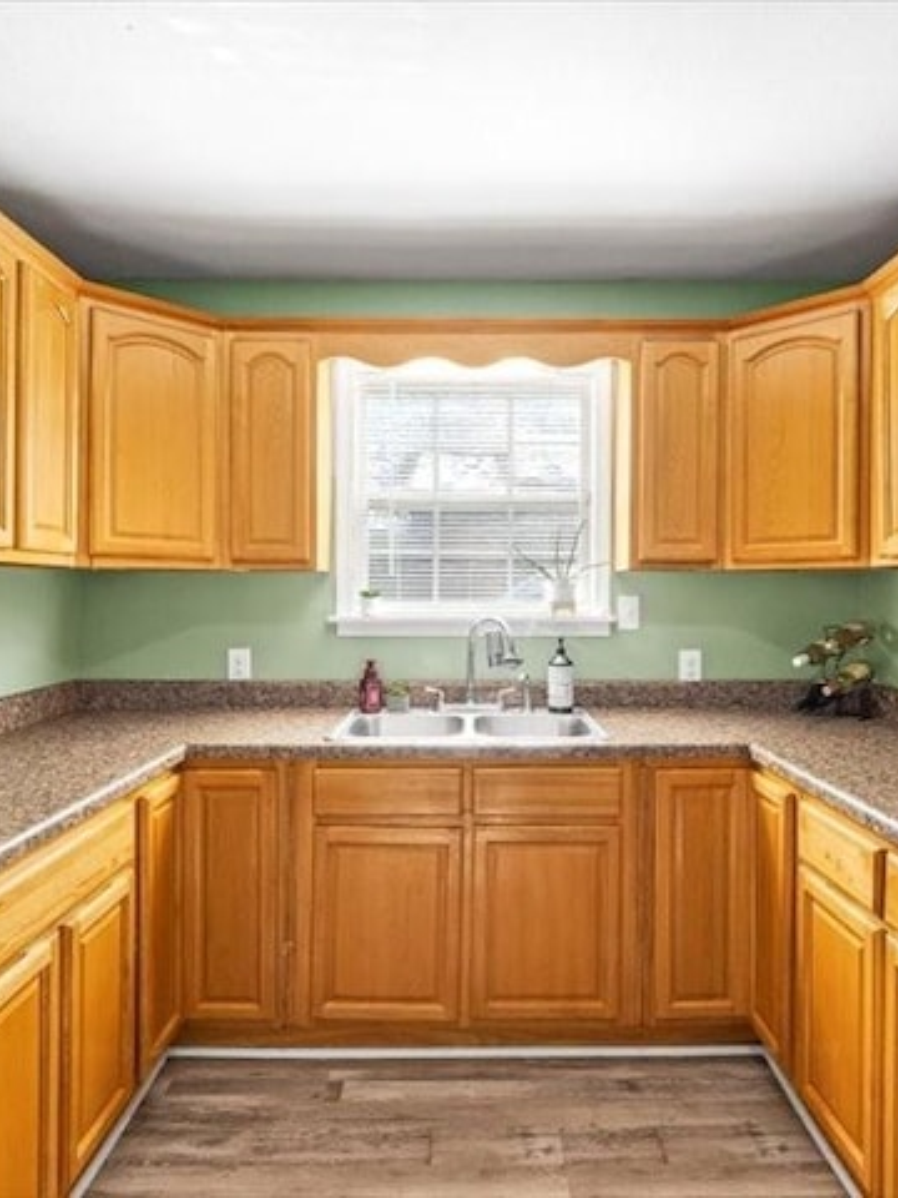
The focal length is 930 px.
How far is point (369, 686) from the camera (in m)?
3.12
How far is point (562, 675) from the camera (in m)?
3.10
